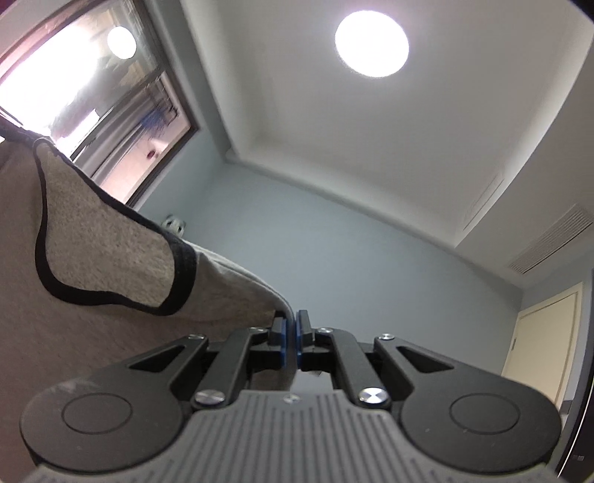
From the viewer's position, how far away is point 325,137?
209.0 cm

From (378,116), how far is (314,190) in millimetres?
989

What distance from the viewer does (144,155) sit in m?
2.055

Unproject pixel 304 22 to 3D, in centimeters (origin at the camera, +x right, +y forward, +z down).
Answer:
(6.2, 122.3, -132.7)

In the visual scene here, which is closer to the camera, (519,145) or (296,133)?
(519,145)

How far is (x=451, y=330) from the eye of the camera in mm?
1903

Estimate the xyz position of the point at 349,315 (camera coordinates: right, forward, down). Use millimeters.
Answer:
(429, 2075, 502)

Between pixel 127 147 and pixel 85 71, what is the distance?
0.789 m

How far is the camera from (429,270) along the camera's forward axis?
6.933 ft

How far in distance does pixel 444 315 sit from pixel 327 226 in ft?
4.075

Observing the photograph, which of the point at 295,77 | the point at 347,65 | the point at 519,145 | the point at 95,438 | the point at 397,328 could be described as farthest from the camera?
the point at 397,328

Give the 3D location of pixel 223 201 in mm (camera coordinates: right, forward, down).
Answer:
(-679, 2623, -468)

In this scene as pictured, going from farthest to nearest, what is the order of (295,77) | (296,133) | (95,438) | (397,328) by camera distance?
(296,133)
(397,328)
(295,77)
(95,438)

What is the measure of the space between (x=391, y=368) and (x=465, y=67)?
153.1 cm

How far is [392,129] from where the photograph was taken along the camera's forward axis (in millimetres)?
1656

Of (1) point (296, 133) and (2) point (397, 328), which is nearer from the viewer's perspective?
(2) point (397, 328)

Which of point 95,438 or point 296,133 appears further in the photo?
point 296,133

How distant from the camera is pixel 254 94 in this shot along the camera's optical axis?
2.012 metres

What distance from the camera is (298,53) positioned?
1470 millimetres

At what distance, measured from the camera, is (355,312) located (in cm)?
207.7

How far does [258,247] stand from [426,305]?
1.481 meters

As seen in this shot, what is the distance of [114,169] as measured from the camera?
1.856 m

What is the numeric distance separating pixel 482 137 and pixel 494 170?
0.865 feet
